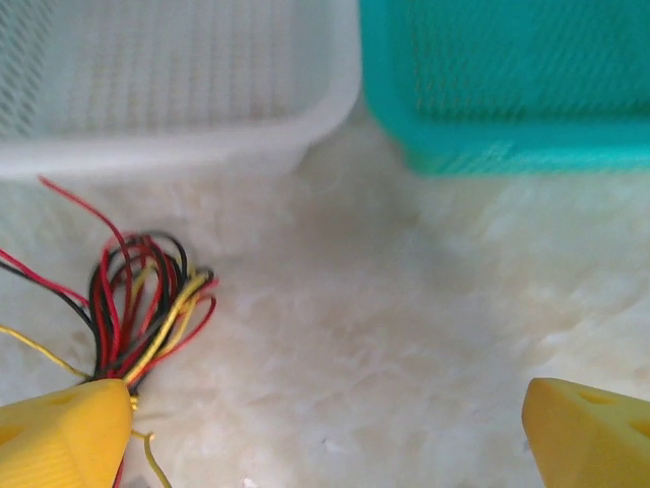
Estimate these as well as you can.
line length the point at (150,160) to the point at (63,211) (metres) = 0.157
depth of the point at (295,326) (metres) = 0.257
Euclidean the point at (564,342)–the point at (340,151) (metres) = 0.194
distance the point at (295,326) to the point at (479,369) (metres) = 0.118
